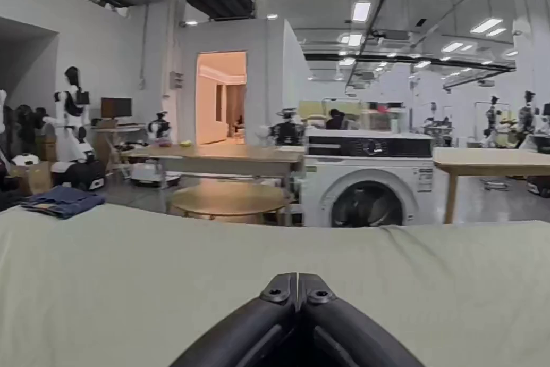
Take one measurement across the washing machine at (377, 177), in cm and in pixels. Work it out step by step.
True span: about 58.8 cm
Edge pixels: (303, 177), (433, 177)
Span in the image = 433 - 303 = 130 px
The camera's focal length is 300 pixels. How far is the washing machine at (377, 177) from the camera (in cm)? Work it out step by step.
Distance from the camera = focal length * true span / span in the image = 300 * 58.8 / 130 = 135.7 cm
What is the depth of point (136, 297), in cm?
47.1
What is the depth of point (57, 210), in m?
0.788
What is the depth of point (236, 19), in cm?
618.3
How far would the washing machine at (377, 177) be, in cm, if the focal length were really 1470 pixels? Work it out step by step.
Distance from the camera = focal length * true span / span in the image = 1470 * 58.8 / 130 = 664.9 cm
